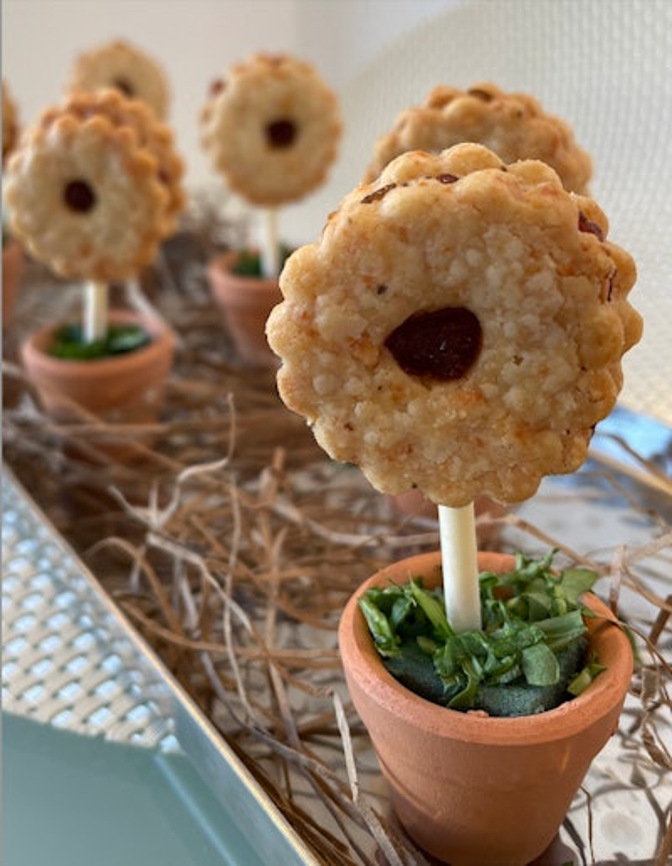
**Question:** Would you mind estimating how wide the cookie pop at (456, 337) is, in metres? Format: JSON
**Answer:** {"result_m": 0.044}

**Question:** What width must the gripper clear to close on the white lollipop stick at (459, 567), in metres? Format: JSON
**Answer:** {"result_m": 0.005}

**Question:** Width of the terracotta pot at (474, 752) greater than 0.03 meters? Format: JSON
**Answer:** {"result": true}

**Question:** distance camera the white lollipop stick at (459, 567)
Give it in metres. Format: JSON
**Answer:** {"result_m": 0.228}

**Question:** How far off is the green garnish in pot at (493, 653) from the white lollipop stick at (459, 567), in metres? Format: JSON
**Answer:** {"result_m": 0.013}

